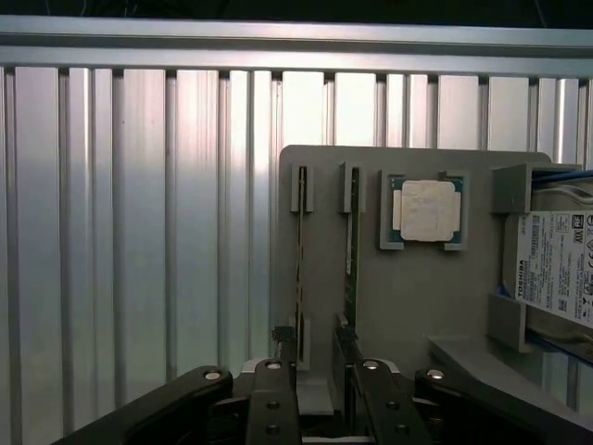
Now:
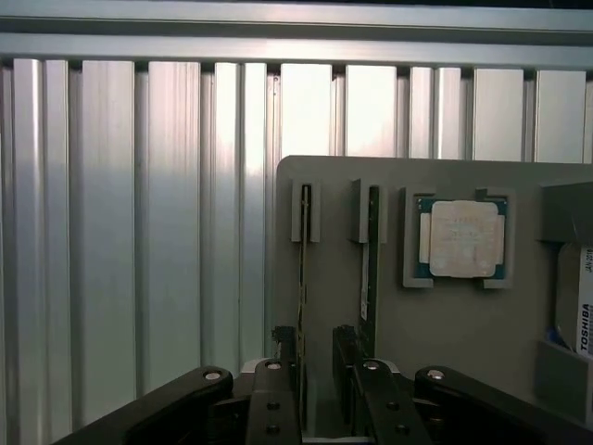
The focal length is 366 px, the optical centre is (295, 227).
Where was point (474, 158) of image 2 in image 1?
[438, 147]
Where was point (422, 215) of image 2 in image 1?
[395, 191]
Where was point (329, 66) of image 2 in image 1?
[321, 73]
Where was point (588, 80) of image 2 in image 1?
[532, 84]
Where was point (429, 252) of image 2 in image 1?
[400, 221]
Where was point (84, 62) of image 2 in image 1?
[125, 70]
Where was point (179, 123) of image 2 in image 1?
[201, 120]
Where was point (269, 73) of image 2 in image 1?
[273, 79]
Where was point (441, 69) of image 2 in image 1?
[412, 76]
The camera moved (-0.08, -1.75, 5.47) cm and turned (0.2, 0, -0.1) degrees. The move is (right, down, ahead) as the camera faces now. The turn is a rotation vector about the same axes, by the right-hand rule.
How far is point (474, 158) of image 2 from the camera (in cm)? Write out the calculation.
In image 1: (438, 147)
Lens distortion: small
Corrected for the turn = (438, 147) rotated by (-0.2, 0, 0.1) degrees = (438, 149)
Parallax in x = 438 - 474 = -36 px
Pixels from centre = 438 - 295 = 143 px
Depth = (focal length * move right - pixels from centre * move ahead) / parallax = (366 * (-0.08) - 143 * 5.47) / (-36) = (-29.28 - 782.21) / (-36) = -811.49 / (-36) = 22.5 cm
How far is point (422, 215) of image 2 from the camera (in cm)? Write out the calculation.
In image 1: (395, 191)
Lens distortion: small
Corrected for the turn = (395, 191) rotated by (-0.2, 0, 0.1) degrees = (395, 192)
Parallax in x = 395 - 422 = -27 px
Pixels from centre = 395 - 295 = 100 px
Depth = (focal length * move right - pixels from centre * move ahead) / parallax = (366 * (-0.08) - 100 * 5.47) / (-27) = (-29.28 - 547) / (-27) = -576.28 / (-27) = 21.3 cm
